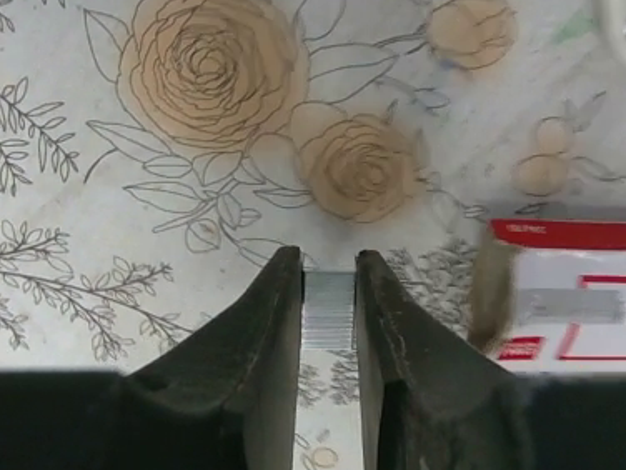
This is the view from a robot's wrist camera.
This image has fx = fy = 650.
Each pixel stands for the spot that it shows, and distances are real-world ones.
| direct distance pixel 80,240–pixel 145,150 | 3.0 cm. |
| pixel 601,40 observed depth | 13.8 cm. |
| pixel 182,125 observed depth | 14.7 cm. |
